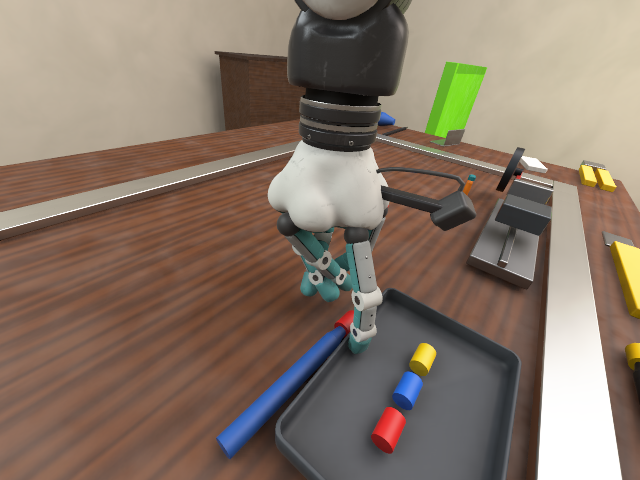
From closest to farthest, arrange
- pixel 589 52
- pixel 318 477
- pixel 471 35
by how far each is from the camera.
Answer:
pixel 318 477, pixel 589 52, pixel 471 35

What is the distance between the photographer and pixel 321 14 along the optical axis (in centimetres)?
15.4

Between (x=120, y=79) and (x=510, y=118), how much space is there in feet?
9.168

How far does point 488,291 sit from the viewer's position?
0.350 meters

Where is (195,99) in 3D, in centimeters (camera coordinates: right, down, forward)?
(-98.9, -111.6, 220.3)

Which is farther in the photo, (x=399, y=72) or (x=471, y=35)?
(x=471, y=35)

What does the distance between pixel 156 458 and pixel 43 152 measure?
86.49 inches

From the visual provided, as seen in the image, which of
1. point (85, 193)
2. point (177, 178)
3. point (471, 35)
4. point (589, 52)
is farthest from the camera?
point (471, 35)

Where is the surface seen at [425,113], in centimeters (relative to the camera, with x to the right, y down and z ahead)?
(95.6, -114.7, 251.3)

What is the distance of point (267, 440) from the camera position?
19.5 cm

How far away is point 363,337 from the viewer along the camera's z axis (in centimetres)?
22.6

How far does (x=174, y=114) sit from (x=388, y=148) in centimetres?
195.8

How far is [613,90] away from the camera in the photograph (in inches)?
70.78

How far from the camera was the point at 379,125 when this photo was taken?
1.100 m

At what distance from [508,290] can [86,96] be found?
2.315 meters

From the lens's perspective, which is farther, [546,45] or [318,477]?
[546,45]

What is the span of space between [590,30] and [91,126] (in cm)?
321.6

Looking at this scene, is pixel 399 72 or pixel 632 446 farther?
pixel 632 446

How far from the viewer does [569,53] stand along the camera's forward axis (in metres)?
1.847

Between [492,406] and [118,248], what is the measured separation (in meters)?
0.427

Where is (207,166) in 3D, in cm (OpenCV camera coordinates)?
(-22.5, -14.7, 55.4)

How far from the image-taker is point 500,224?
460 millimetres

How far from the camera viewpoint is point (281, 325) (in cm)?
27.6
